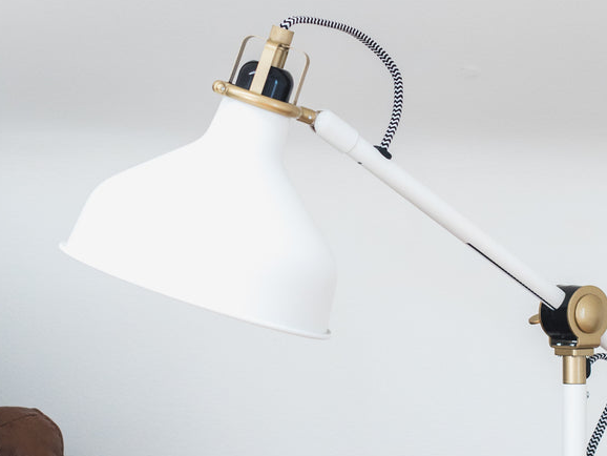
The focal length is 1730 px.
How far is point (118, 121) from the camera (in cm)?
150.5
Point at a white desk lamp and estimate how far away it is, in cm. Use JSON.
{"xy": [291, 289], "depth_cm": 90.4}
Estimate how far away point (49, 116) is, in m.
1.517
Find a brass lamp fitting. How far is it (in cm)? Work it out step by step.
Position in the image: (266, 78)
Edge pixels: (242, 40), (310, 125)
Size in pixels = √((310 − 242)² + (125 − 40)²) = 109 px
Real size ≈ 5.9 cm
Depth = focal length × real size ÷ size in pixels = 1730 × 5.9 ÷ 109 = 93.6 cm
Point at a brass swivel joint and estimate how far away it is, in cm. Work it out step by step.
Position in the image: (576, 329)
Edge pixels: (567, 382), (582, 286)
Size in pixels = √((582 − 567)² + (382 − 286)²) = 97 px
Real size ≈ 6.2 cm
Depth = focal length × real size ÷ size in pixels = 1730 × 6.2 ÷ 97 = 110.6 cm
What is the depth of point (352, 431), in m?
1.449
